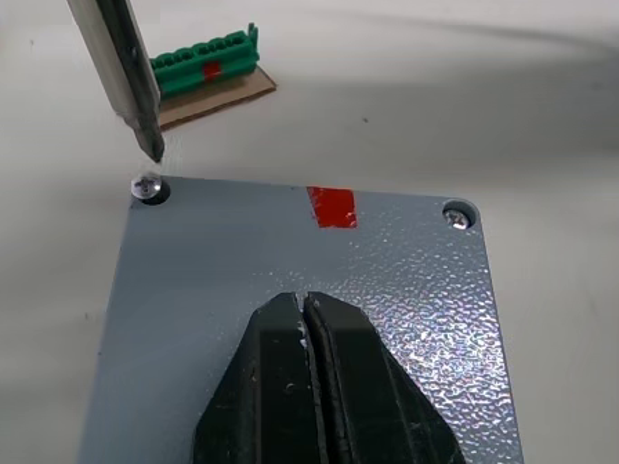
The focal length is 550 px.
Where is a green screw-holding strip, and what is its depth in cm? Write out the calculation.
Pixel: (183, 71)
Opposite edges: (202, 43), (215, 81)
Size in the image = √((215 − 202)² + (81 − 43)²) = 40 px
Real size ≈ 1.4 cm
Distance from the camera = focal length × real size ÷ size in the image = 550 × 1.4 ÷ 40 = 19.2 cm
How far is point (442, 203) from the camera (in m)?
0.12
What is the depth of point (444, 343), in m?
0.10
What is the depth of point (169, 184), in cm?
11.6
